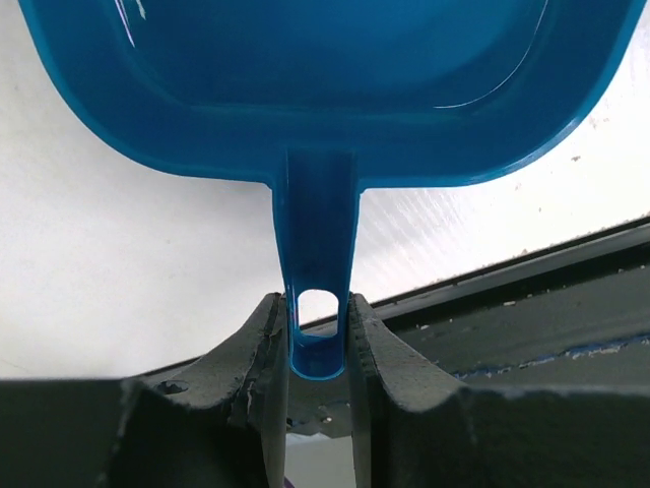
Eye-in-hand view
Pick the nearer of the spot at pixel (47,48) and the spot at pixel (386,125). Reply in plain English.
Pretty sure it's the spot at pixel (47,48).

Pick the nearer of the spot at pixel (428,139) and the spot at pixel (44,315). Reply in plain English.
Pretty sure it's the spot at pixel (428,139).

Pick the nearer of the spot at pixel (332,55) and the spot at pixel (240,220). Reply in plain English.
Pretty sure it's the spot at pixel (332,55).

